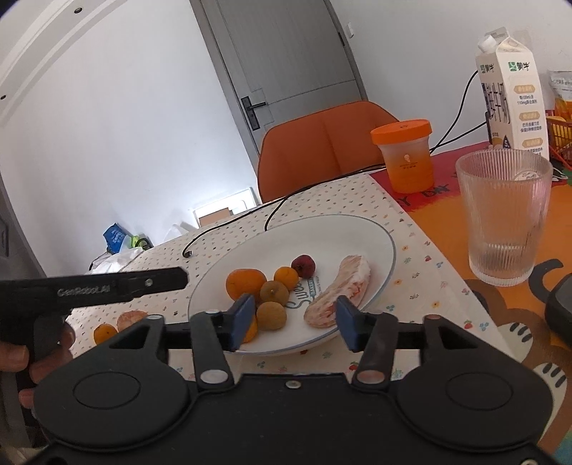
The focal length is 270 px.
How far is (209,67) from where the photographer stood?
1463 millimetres

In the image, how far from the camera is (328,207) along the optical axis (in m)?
0.455

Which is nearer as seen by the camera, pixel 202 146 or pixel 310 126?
pixel 310 126

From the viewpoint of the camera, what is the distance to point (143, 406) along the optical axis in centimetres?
4.1

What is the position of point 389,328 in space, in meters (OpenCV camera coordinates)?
(0.032, 0.031, 0.081)

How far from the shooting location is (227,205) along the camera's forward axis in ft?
6.077

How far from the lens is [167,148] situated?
167.4cm

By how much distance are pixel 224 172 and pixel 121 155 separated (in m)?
0.856

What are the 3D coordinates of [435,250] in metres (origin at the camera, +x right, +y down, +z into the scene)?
(0.144, 0.014, 0.244)

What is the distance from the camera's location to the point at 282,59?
147.2cm

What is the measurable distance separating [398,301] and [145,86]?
2.031 metres

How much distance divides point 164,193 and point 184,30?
122.6cm

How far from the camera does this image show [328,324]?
20.6 centimetres

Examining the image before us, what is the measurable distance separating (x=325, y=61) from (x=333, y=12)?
400 mm

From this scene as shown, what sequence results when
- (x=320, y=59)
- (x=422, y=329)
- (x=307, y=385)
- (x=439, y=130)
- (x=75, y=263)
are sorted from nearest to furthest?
(x=307, y=385) < (x=422, y=329) < (x=439, y=130) < (x=320, y=59) < (x=75, y=263)

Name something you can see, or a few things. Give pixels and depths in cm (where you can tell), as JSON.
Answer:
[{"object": "plate", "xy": [379, 240], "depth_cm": 24.7}, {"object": "stray orange fruit", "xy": [104, 333]}]

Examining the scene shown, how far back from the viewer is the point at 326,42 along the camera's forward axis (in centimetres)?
142.8

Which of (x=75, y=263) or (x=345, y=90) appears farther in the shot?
(x=75, y=263)
